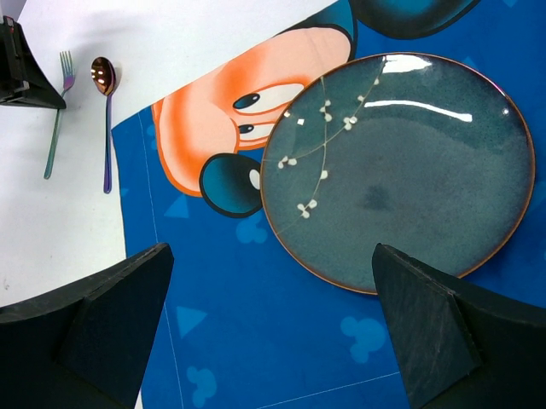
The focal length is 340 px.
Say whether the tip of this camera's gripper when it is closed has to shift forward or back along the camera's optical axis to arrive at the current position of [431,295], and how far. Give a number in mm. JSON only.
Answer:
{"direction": "back", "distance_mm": 57}

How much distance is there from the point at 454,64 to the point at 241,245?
0.809ft

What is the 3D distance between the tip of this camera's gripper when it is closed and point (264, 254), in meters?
0.172

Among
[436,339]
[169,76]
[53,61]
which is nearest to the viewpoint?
[436,339]

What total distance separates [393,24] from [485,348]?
352 millimetres

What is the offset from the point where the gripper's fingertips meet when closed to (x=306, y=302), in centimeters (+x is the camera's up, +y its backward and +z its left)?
(-6.5, -14.2, -3.2)

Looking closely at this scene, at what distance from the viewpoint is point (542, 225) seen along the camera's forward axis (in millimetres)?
241

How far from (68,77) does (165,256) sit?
1.753ft

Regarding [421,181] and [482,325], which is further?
[421,181]

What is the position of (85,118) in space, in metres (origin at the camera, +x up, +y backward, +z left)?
(0.126, -0.490, 0.271)

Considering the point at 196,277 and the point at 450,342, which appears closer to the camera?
the point at 450,342

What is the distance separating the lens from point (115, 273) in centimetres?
10.4

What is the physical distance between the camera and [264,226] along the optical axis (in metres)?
0.327

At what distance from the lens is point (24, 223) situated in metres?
0.475

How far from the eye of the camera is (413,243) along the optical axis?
0.263 m

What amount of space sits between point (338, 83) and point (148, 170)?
0.793ft

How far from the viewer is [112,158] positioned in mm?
442

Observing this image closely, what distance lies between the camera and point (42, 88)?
1.551 feet

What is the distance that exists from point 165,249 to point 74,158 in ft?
1.356

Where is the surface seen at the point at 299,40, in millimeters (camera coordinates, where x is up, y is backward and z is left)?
(184, -378, -33)

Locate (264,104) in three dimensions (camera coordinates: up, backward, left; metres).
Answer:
(0.109, -0.371, 0.007)

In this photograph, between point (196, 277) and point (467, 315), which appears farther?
point (196, 277)

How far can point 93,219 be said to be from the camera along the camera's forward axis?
1.388ft

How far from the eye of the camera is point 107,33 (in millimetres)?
531

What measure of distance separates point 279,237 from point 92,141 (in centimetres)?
33.5

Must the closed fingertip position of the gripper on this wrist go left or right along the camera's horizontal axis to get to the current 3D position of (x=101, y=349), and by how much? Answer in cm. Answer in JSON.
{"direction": "left", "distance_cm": 4.6}

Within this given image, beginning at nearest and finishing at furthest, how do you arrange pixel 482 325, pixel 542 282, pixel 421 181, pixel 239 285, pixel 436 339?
1. pixel 482 325
2. pixel 436 339
3. pixel 542 282
4. pixel 421 181
5. pixel 239 285
